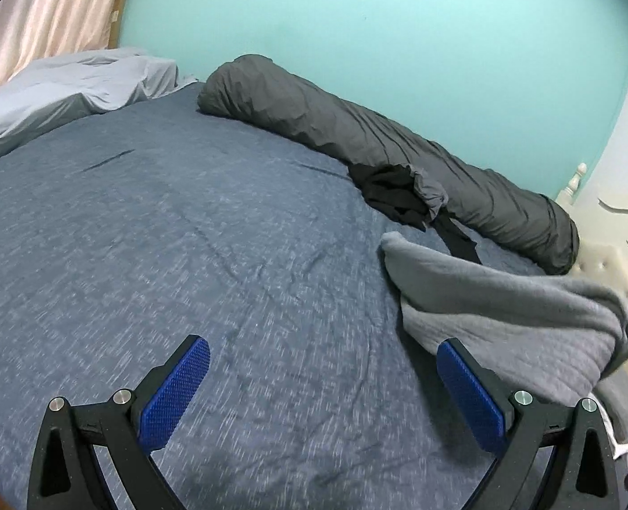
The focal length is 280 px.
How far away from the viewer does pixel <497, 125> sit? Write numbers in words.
Nine hundred thirty millimetres

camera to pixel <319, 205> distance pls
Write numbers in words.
Six hundred forty-one millimetres

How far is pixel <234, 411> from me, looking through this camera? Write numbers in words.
Two hundred sixty-two millimetres

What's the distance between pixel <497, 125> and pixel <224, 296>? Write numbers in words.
One thousand two hundred sixty-seven millimetres

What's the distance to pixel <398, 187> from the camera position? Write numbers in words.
Seven hundred sixty-eight millimetres

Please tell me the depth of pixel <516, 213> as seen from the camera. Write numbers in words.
Eight hundred seventy-six millimetres

